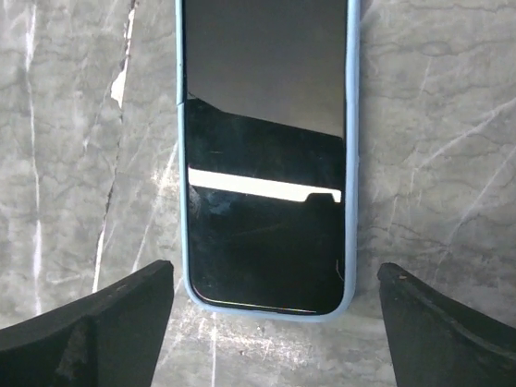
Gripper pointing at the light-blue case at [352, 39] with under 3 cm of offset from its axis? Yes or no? no
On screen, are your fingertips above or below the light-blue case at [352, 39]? below
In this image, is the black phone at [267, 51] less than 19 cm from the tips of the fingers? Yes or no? yes
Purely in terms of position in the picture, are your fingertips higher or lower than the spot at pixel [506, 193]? lower
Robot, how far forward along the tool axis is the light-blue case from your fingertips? approximately 6.8 cm
